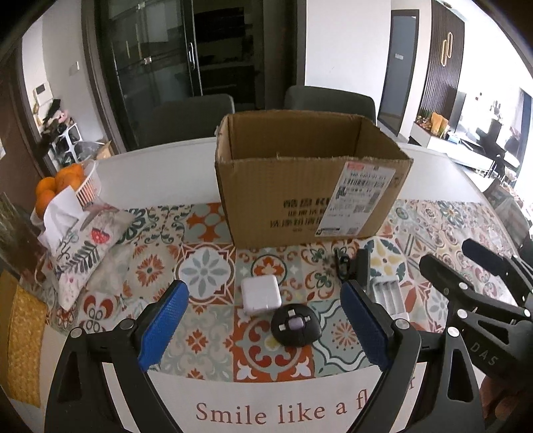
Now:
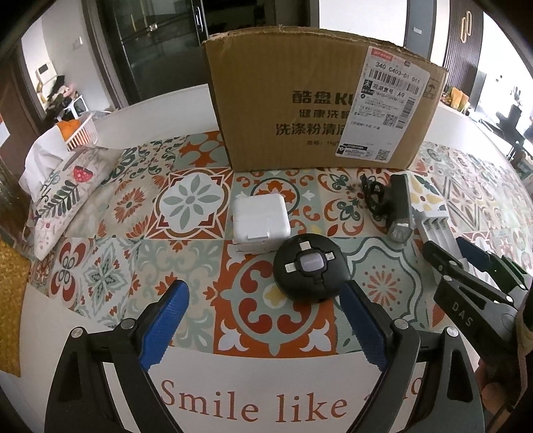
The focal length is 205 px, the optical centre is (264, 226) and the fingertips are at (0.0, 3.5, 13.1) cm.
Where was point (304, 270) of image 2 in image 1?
[291, 329]
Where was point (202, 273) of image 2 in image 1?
[220, 329]
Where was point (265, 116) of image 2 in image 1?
[262, 215]
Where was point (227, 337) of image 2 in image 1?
[242, 371]
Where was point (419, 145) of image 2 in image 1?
[385, 216]
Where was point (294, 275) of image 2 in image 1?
[285, 332]
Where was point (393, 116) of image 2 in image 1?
[361, 206]
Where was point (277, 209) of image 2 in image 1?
[272, 288]
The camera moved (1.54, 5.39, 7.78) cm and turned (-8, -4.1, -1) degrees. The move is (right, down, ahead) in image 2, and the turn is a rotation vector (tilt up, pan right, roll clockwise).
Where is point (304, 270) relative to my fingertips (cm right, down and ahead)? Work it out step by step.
In image 1: (291, 329)
Lens distortion: too large to triangulate
Estimated depth ~ 13.7 cm
Right of the camera = (x - centre x) * depth / focal length = (304 - 264) * 13.7 / 205 = 2.7 cm
Down from the camera = (y - centre y) * depth / focal length = (270 - 226) * 13.7 / 205 = 2.9 cm
From the fingertips = (right, down, depth) - fingertips = (2.7, 2.9, 13.7) - (0.0, 3.5, 13.1) = (2.7, -0.6, 0.6) cm
Between the fingers? maybe
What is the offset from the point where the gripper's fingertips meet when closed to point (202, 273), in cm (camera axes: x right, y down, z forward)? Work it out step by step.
In image 1: (220, 329)
Lens distortion: too large to triangulate
Estimated depth ~ 17.0 cm
Right of the camera ~ -5.4 cm
Down from the camera ~ 4.1 cm
From the fingertips = (right, down, depth) - fingertips = (-5.4, 4.1, 17.0) - (0.0, 3.5, 13.1) = (-5.4, 0.6, 3.9) cm
Between the fingers? no
